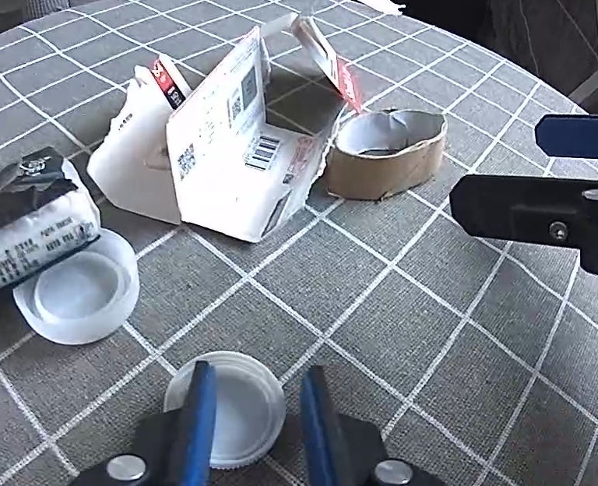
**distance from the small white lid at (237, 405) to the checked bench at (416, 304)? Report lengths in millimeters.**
That's roughly 71 mm.

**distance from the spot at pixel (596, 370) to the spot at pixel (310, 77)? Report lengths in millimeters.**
That's roughly 200 mm.

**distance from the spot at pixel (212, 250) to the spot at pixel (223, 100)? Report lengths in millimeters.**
That's roughly 54 mm.

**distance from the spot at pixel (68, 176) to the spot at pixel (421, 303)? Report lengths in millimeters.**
That's roughly 122 mm.

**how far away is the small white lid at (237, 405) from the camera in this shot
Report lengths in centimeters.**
I'd say 12.1 cm.

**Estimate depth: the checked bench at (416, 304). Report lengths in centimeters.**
Approximately 15.9 cm.

